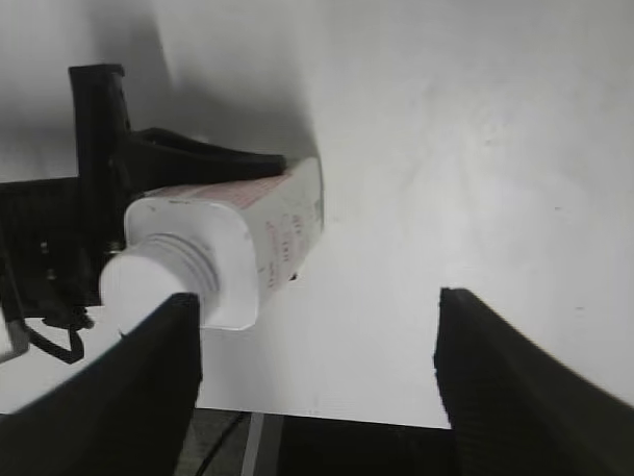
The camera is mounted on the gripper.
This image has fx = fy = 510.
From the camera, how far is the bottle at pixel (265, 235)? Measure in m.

0.212 metres

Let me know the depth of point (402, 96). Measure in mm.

250 millimetres

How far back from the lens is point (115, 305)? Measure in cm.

19.3 centimetres

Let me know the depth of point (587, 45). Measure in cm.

22.0 centimetres

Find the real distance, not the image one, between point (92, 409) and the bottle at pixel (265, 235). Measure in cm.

14.0 centimetres

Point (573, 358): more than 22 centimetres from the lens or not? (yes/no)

yes

